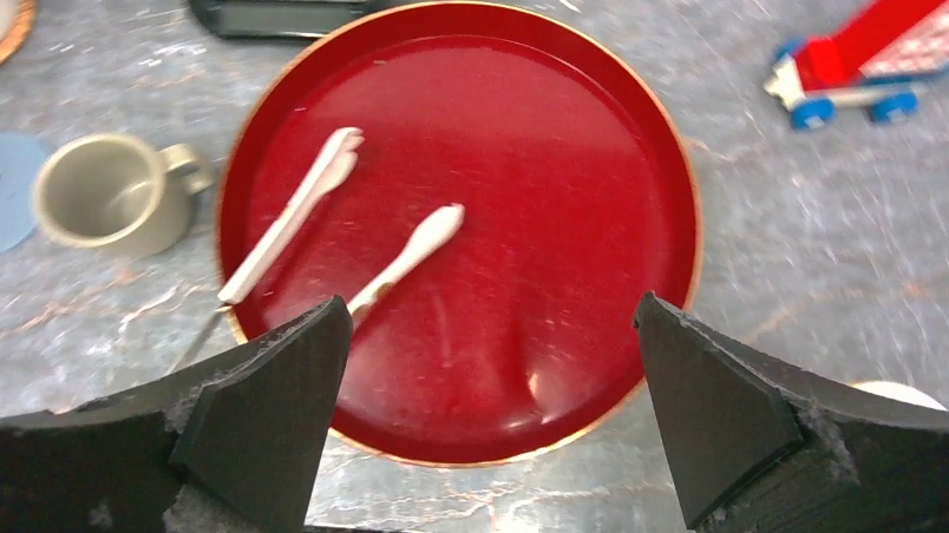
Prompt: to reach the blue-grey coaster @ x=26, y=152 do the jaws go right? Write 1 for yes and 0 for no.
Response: 0

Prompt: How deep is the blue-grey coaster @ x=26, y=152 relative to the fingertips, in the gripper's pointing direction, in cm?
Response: About 18.2 cm

